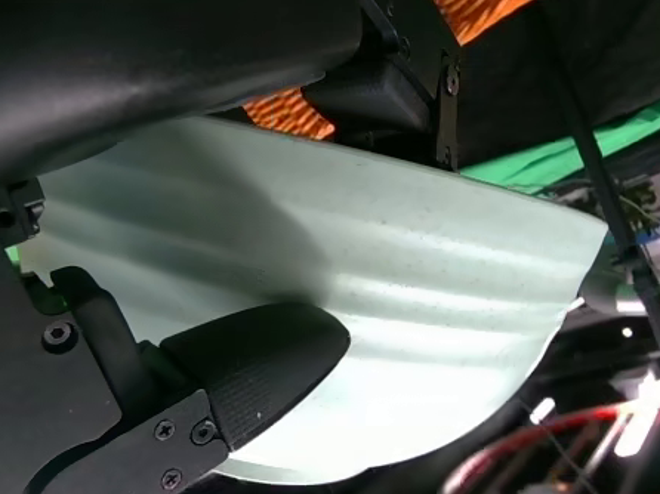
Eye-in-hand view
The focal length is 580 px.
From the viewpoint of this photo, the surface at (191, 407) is 3.2 inches away.
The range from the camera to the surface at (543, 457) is 181.8 inches.
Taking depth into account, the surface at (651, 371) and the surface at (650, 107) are 199.2 inches apart.
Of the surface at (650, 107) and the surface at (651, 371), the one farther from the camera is the surface at (651, 371).
